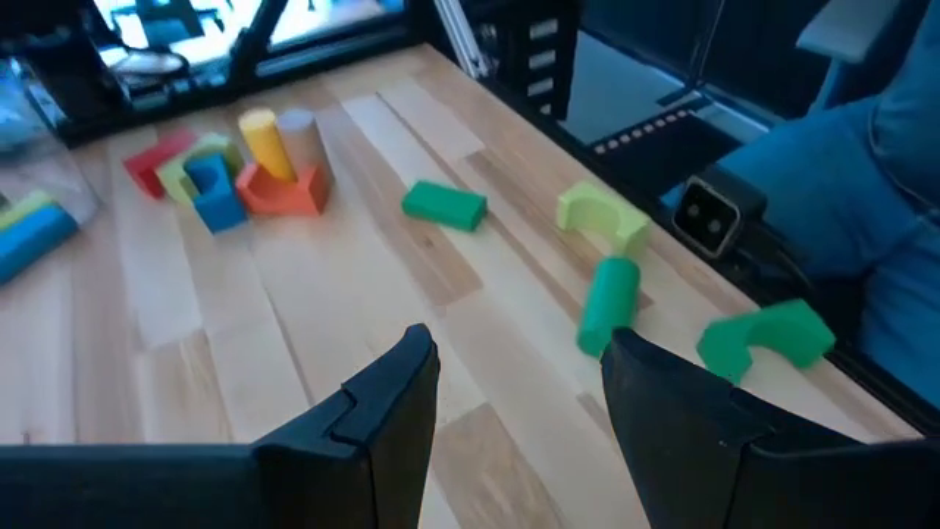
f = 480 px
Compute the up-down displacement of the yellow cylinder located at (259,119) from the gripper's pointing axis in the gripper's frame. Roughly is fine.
In the tool frame, the up-or-down offset from the tool line to the yellow cylinder located at (259,119) is 4 centimetres up.

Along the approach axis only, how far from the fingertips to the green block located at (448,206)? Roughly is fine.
The approach-axis offset between the TCP and the green block located at (448,206) is 26 centimetres.

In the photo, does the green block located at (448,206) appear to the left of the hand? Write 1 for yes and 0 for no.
1

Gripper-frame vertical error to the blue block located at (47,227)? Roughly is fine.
The gripper's vertical error to the blue block located at (47,227), expressed in its own frame, is 4 centimetres down.

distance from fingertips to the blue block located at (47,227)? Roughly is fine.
From the end effector fingertips to the blue block located at (47,227) it is 42 centimetres.

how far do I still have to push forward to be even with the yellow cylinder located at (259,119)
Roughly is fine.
For the fingertips to be even with the yellow cylinder located at (259,119), the arm must advance 29 centimetres.

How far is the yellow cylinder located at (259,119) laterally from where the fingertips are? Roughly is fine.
In the left-right direction, the yellow cylinder located at (259,119) is displaced from the claw by 18 centimetres to the left.

